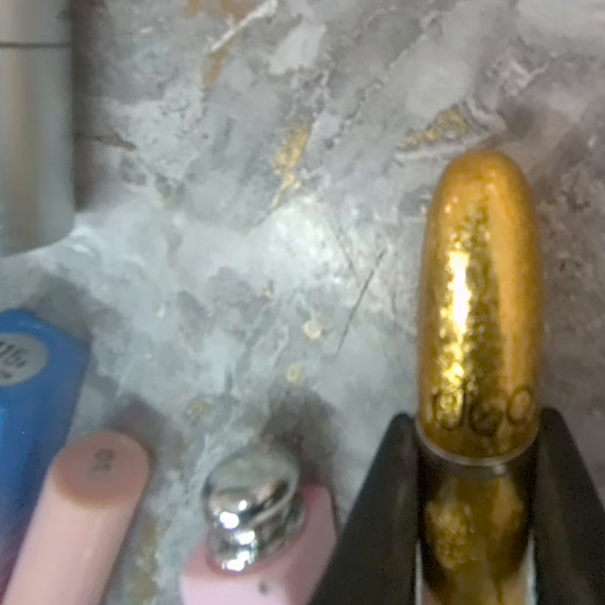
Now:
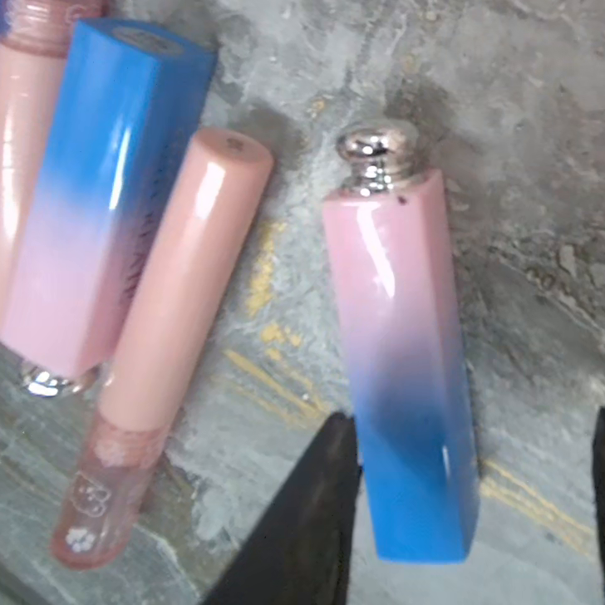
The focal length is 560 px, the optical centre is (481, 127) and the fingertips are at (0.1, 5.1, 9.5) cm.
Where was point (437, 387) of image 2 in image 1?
out of view
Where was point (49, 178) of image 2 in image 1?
out of view
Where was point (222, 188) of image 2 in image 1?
[77, 539]
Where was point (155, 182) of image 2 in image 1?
[15, 511]
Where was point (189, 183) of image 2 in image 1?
[41, 535]
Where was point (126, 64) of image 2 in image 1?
out of view
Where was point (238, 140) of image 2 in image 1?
[110, 448]
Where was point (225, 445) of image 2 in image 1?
out of view
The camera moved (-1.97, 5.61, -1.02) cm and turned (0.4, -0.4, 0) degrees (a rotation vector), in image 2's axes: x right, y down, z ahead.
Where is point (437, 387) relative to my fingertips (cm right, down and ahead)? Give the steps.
In image 1: out of view, so can't triangulate
Depth ≈ 10.4 cm
Right of the camera ≈ -0.8 cm
Down from the camera ≈ 4.5 cm
Offset = (right, down, depth) - fingertips = (-0.8, 4.5, 10.4) - (0.1, 5.1, 9.5) = (-0.9, -0.6, 0.9) cm
If I closed now, would that point be between the fingertips? maybe
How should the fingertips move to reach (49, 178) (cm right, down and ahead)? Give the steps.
In image 1: out of view, so can't triangulate
Depth ≈ 10.9 cm
Right of the camera = (x - centre x) * depth / focal length = (49 - 481) * 10.9 / 560 = -8.4 cm
Down from the camera = (y - centre y) * depth / focal length = (178 - 127) * 10.9 / 560 = 1.0 cm
Offset = (right, down, depth) - fingertips = (-8.4, 1.0, 10.9) - (0.1, 5.1, 9.5) = (-8.5, -4.1, 1.4) cm
If I closed now, would that point be between the fingertips? no
